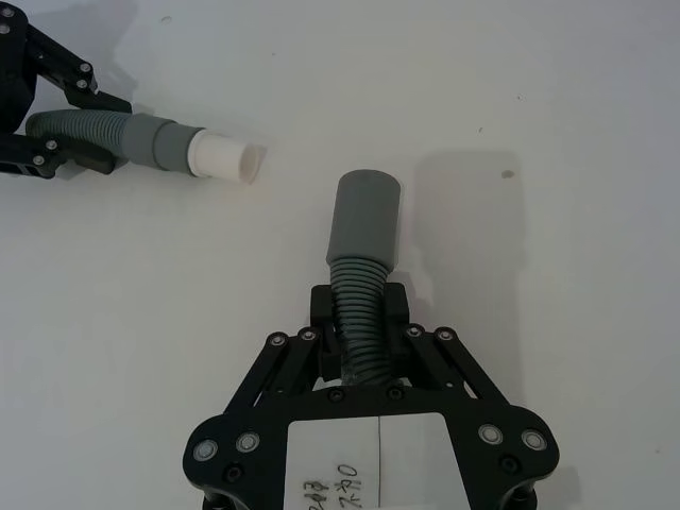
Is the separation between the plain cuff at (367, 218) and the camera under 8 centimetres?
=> nope
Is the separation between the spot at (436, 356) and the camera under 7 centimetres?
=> nope
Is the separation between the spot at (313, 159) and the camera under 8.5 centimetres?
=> nope
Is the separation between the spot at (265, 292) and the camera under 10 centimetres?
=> nope
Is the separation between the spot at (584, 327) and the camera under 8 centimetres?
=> nope
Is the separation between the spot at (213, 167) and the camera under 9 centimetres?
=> nope
